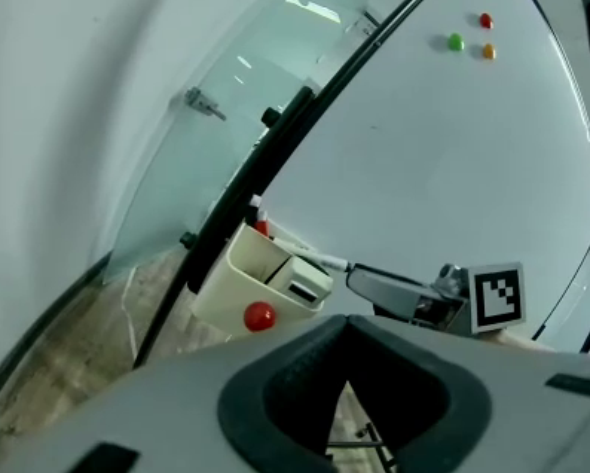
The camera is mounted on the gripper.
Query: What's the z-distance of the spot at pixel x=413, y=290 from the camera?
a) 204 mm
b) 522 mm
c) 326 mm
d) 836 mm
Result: a)
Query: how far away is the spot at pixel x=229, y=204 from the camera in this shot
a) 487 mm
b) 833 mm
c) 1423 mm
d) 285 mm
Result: d)
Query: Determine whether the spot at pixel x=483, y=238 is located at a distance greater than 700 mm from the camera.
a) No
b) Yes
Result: a)
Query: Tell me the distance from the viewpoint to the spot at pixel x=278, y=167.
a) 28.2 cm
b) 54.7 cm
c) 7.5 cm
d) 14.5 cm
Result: a)
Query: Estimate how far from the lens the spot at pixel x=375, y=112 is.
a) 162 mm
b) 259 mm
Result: b)
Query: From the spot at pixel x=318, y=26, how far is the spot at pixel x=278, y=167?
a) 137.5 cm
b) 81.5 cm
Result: a)
